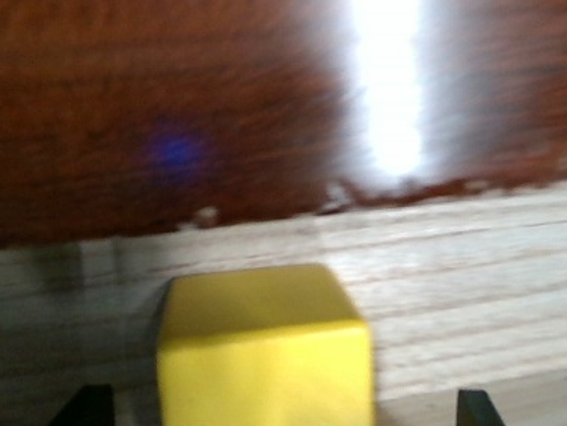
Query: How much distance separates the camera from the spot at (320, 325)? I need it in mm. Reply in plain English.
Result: About 137 mm from the camera.
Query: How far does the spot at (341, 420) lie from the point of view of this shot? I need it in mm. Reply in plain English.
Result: About 140 mm from the camera.
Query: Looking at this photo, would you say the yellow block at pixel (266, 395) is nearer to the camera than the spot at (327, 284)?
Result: yes
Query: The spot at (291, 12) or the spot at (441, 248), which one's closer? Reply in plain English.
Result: Pretty sure it's the spot at (291, 12).
